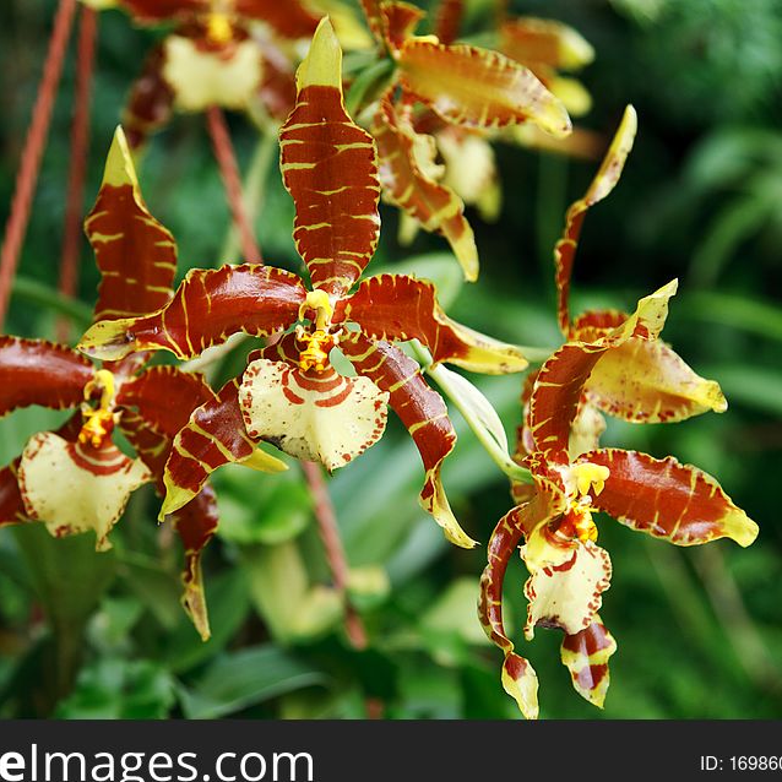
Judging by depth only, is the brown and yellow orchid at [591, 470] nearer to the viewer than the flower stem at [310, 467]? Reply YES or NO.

YES

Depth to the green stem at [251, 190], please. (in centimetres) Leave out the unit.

50.0

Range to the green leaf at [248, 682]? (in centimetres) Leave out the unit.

48.7

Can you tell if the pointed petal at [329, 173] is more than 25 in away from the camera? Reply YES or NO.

NO

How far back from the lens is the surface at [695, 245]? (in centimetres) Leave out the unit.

92.7

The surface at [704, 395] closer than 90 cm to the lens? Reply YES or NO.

YES

